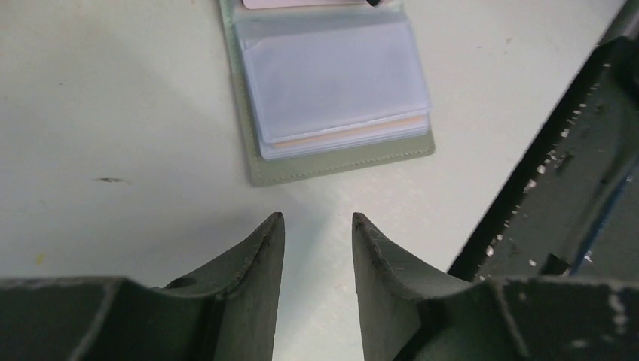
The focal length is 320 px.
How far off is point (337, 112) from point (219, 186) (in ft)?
0.232

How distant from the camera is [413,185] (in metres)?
0.187

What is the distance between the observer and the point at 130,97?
15.2cm

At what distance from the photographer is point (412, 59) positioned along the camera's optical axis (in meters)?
0.183

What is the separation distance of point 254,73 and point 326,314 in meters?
0.129

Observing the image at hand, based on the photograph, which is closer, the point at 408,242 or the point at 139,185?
the point at 139,185

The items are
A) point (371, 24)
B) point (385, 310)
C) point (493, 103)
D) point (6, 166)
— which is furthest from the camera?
point (493, 103)

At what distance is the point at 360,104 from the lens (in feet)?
0.571

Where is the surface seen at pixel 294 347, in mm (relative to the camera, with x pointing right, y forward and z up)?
(-14, 165, -85)

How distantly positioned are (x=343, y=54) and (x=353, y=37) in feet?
0.037

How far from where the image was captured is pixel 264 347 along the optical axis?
9.4 centimetres

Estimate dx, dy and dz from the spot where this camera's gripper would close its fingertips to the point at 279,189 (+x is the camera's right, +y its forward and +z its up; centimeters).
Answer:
(-2.0, 1.8, 1.4)

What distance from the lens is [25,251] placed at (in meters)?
0.138

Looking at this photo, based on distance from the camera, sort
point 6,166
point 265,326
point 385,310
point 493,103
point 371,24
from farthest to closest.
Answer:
point 493,103
point 371,24
point 6,166
point 265,326
point 385,310

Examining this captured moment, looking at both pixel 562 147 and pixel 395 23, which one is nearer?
pixel 395 23

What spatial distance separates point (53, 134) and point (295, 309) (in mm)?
139

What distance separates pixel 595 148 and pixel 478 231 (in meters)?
0.111

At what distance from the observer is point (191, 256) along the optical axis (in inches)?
6.09

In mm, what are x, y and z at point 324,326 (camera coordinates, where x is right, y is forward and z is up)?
(2, 169, -76)

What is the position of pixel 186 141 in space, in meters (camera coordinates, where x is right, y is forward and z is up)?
(-0.065, 0.157, 0.020)

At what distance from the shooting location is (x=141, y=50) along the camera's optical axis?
6.07 inches

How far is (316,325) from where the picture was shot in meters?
0.168

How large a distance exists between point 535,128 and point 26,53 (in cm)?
28.3

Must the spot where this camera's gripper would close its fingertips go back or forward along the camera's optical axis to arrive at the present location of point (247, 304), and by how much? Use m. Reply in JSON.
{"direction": "back", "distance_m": 0.076}

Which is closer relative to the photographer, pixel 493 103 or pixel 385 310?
pixel 385 310

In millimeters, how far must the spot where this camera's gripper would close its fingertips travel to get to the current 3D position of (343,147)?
46

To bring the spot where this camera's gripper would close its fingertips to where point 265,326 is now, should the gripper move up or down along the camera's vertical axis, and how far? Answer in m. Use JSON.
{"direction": "down", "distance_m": 0.025}
